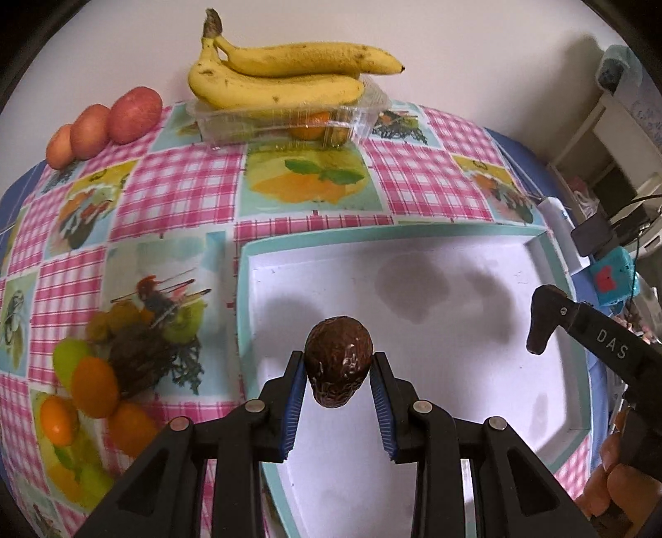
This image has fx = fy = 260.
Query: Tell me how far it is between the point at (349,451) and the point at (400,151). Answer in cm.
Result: 29.2 centimeters
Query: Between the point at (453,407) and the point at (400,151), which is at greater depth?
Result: the point at (400,151)
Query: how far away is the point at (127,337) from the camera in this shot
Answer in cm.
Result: 11.3 centimeters
